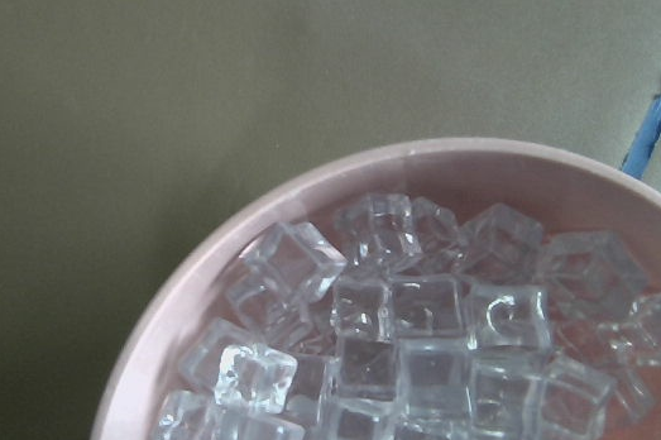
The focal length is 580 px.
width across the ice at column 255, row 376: 0.9 inches.
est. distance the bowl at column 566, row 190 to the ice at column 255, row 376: 4.4 inches.
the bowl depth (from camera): 6.7 inches.
